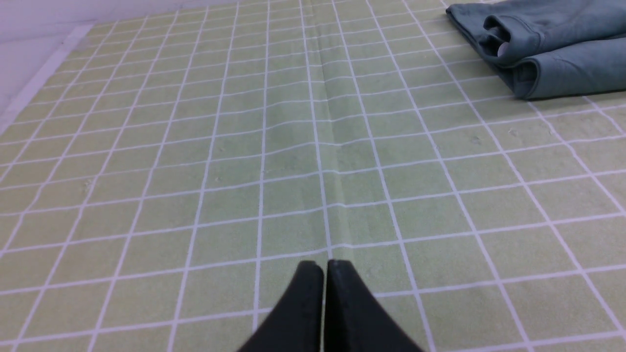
Question: What's the range from the camera to the surface at column 510, row 144?
Answer: 13.7 inches

Question: For this image, determine the depth of the surface at column 224, row 214.
Answer: 12.7 inches

Question: What is the depth value of the surface at column 403, row 284?
Answer: 10.2 inches

Question: Is it the surface at column 122, row 135 or the surface at column 56, row 94 that's farther from the camera?
Answer: the surface at column 56, row 94

Question: How far is it from the surface at column 403, row 284 over to the surface at column 122, row 135?
Answer: 12.0 inches

Question: Who is nearer to the camera, the surface at column 271, row 129 or the surface at column 7, row 94?
Answer: the surface at column 271, row 129

Question: Judging from the image, how far is the surface at column 56, row 94 from the surface at column 224, row 214?
Answer: 12.7 inches

Question: Measure the straight-line distance from the surface at column 7, row 94 to the surface at column 271, row 129.
Answer: 13.8 inches

